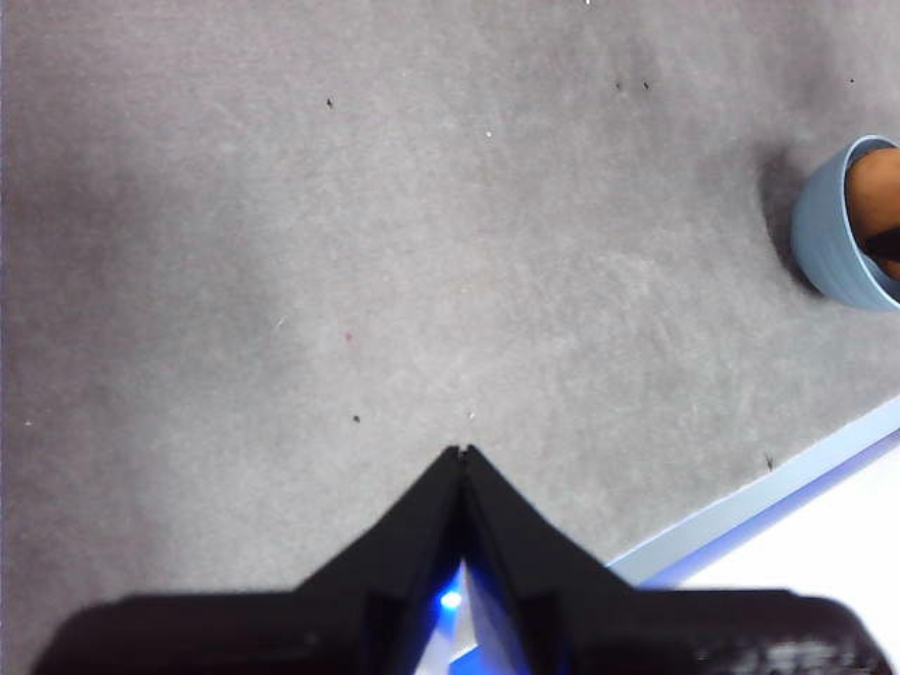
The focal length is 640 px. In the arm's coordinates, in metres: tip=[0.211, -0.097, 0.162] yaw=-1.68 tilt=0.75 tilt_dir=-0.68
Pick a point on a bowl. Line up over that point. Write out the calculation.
Bowl: at (834, 241)
Going straight down, the gripper lands at: (289, 501)
Error right in the picture ≈ 0.319 m
Error up in the picture ≈ 0.156 m
Picture right, in the arm's axes = (cos(yaw), sin(yaw)) = (cos(-1.68), sin(-1.68)) = (-0.109, -0.994)
Picture up, in the arm's axes = (-sin(yaw), cos(yaw)) = (0.994, -0.109)
Move = error right × picture right + error up × picture up = 0.319 × (-0.109, -0.994) + 0.156 × (0.994, -0.109) = (0.120, -0.334) m
Goal = tip + move = (0.211, -0.097) + (0.120, -0.334) = (0.331, -0.431) m
Length of the move = √(0.120² + (-0.334)²) = 0.355 m
Lined up already (within 0.02 m)? 0.355 ≥ 0.02, so no
